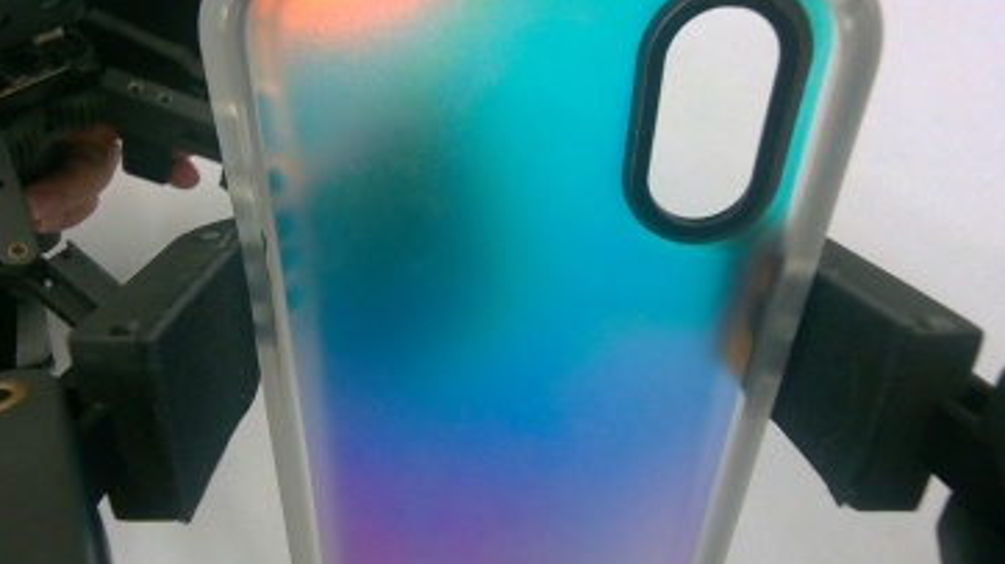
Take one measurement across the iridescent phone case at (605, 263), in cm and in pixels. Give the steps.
Real size ≈ 7.3 cm
Edges: (245, 263), (817, 263)
Size in pixels = 817 - 245 = 572 px
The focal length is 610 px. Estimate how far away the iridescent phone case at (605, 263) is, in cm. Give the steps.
Depth = focal length * real size / size in pixels = 610 * 7.3 / 572 = 7.8 cm
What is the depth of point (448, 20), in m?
0.063
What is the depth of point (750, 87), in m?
0.301
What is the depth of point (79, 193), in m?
0.226
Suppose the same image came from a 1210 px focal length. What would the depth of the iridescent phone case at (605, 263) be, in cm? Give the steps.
Depth = focal length * real size / size in pixels = 1210 * 7.3 / 572 = 15.4 cm
